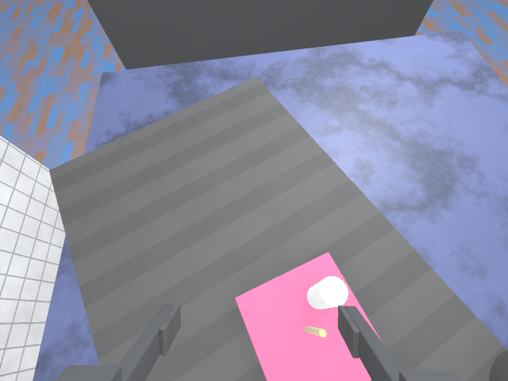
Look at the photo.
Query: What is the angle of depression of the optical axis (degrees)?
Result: 63 deg
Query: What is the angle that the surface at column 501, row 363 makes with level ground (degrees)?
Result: 90 deg
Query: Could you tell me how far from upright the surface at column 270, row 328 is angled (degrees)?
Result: 90 deg
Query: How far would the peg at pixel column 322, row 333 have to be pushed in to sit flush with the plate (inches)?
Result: 2.5 inches
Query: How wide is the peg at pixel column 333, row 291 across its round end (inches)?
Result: 0.8 inches
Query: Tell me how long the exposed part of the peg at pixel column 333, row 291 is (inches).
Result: 2.1 inches
